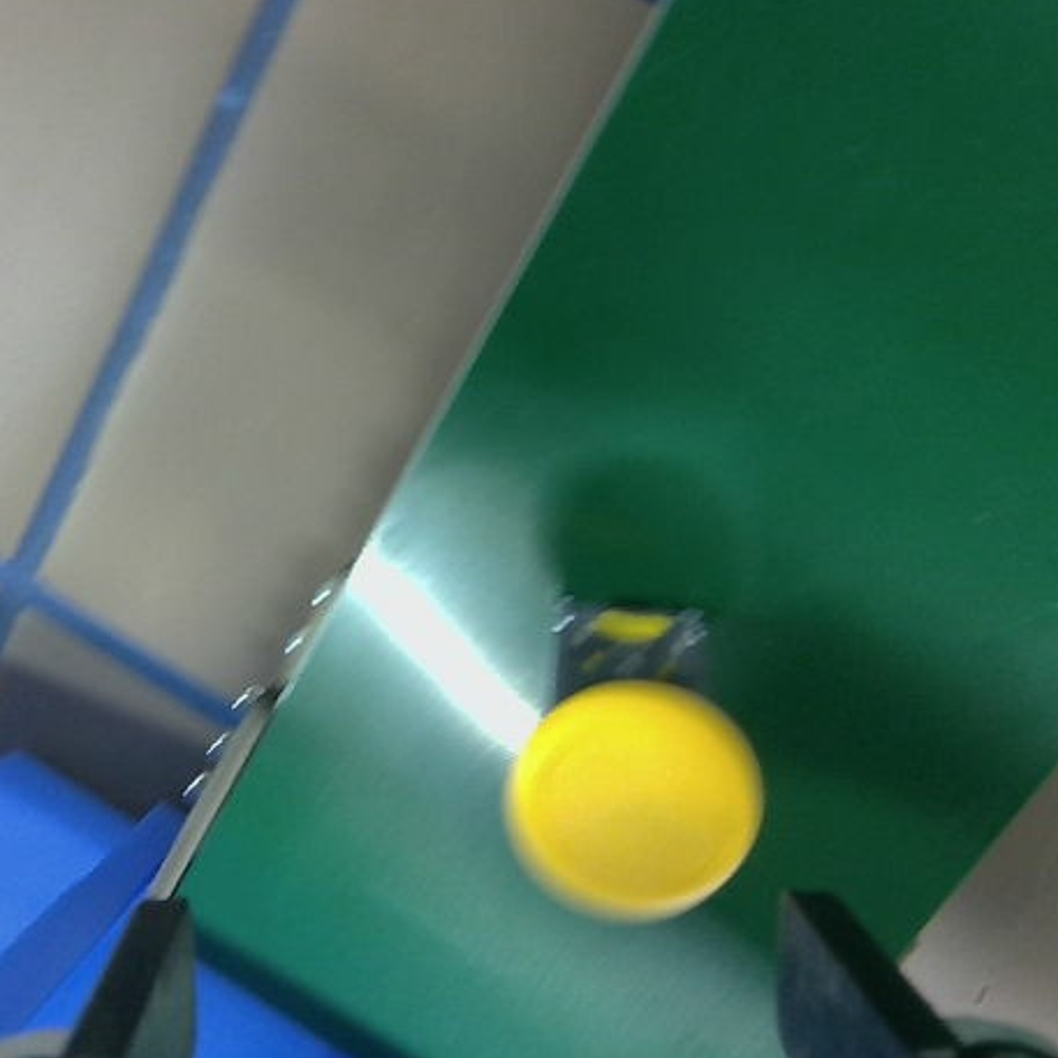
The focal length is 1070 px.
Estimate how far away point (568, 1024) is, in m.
0.254
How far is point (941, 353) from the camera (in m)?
0.210
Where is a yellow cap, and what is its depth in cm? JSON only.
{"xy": [633, 804], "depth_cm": 19.5}
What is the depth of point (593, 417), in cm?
22.7
